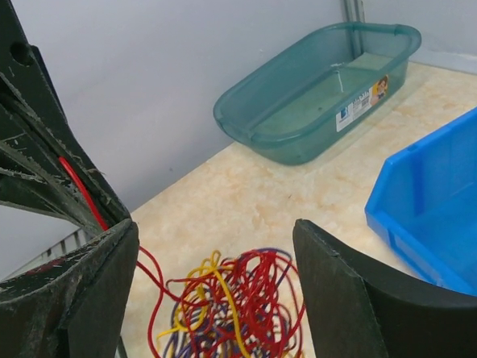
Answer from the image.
With respect to the gripper tips, the lateral displacement of the blue bin at pixel [466, 206] is 0.298 m right.
The remaining forward travel before the fingers are even with the blue bin at pixel [466, 206] is 0.165 m.
